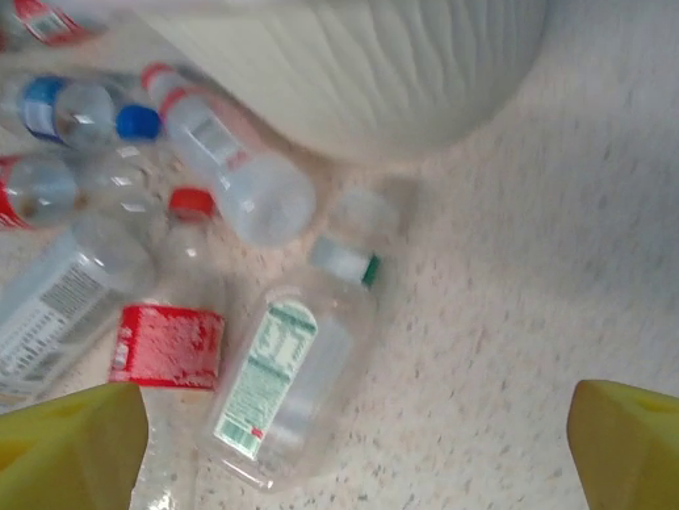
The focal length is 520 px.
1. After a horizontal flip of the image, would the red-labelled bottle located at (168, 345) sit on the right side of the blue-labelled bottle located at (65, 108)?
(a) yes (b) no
b
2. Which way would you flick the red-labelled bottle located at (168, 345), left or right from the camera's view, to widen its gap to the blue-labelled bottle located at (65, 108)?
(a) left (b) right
b
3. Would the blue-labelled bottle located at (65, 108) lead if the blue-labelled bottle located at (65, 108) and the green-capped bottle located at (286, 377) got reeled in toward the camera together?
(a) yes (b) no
b
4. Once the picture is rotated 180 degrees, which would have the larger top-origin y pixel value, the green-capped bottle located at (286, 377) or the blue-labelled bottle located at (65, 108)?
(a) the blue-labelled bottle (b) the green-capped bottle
a
